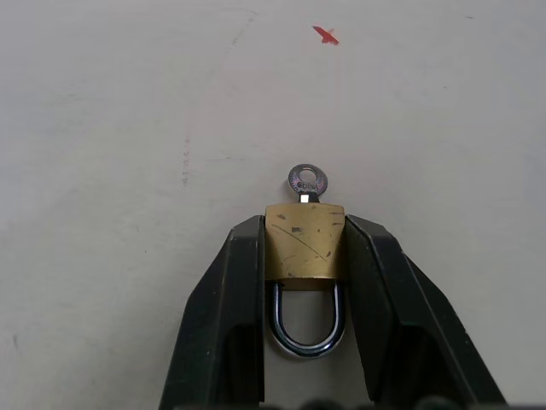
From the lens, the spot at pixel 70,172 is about 4.4 inches away.
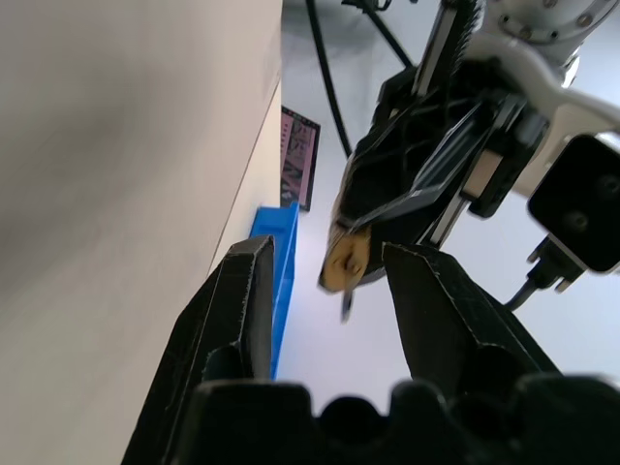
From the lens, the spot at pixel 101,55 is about 6.7 inches away.
